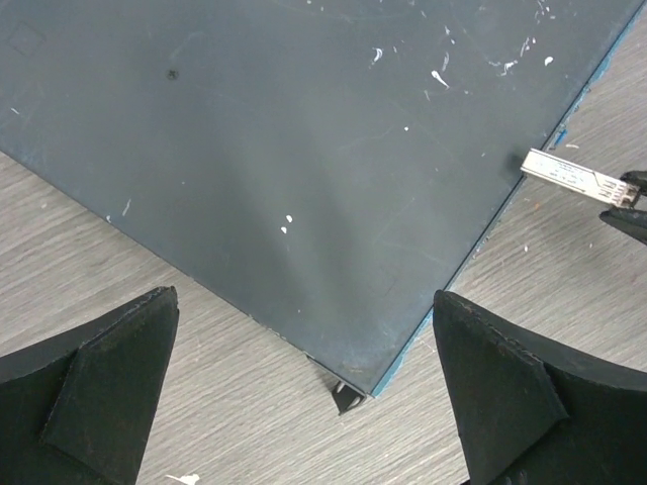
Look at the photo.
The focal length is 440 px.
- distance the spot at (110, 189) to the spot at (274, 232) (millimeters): 84
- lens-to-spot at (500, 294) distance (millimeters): 299
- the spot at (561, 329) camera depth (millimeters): 308
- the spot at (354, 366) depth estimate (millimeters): 240
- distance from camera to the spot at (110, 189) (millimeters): 213
